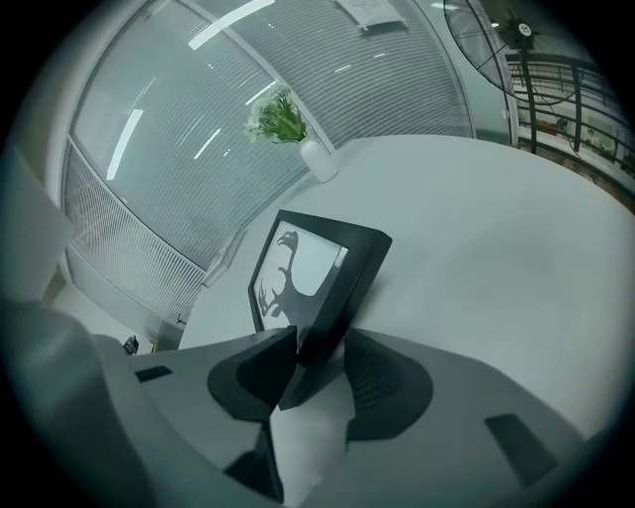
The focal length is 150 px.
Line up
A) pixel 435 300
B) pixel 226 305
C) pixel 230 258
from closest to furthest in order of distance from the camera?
pixel 435 300, pixel 226 305, pixel 230 258

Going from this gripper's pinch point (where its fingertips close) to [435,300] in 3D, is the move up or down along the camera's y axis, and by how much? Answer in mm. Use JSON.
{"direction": "up", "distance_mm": 20}

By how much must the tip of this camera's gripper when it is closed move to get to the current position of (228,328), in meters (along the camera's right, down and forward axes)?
(-0.163, 0.086, 0.130)

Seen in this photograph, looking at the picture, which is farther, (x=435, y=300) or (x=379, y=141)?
(x=379, y=141)

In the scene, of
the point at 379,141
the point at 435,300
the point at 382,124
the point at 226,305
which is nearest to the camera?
the point at 435,300

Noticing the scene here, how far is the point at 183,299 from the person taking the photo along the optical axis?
972mm

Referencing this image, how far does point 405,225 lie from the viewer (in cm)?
14.4

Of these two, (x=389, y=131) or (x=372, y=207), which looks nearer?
(x=372, y=207)

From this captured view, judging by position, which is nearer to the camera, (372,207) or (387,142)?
(372,207)

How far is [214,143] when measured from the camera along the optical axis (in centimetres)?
49.9

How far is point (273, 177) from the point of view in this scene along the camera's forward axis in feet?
2.156

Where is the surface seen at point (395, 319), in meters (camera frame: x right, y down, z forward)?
(0.055, 0.049, 0.099)

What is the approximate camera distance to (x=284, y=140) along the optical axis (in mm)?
315

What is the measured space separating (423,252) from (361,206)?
0.124 meters

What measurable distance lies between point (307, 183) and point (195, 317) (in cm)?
63.6

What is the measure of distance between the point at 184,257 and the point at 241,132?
82.0 cm

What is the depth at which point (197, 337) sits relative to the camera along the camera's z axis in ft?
1.011

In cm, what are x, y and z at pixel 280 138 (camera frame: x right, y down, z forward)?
(-9.9, -28.7, 31.0)

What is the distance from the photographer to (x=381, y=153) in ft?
0.989

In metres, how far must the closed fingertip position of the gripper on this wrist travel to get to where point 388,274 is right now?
0.078

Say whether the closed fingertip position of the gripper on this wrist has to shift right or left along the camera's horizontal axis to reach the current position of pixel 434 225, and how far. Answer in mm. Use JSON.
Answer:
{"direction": "right", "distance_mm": 117}

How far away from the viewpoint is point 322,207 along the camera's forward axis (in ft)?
0.968

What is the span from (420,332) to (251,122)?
0.467 metres

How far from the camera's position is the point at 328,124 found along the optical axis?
0.561 m

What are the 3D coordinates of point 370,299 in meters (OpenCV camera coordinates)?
(0.043, 0.039, 0.122)

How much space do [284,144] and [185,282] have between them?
114.6 cm

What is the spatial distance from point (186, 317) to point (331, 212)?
172.4 cm
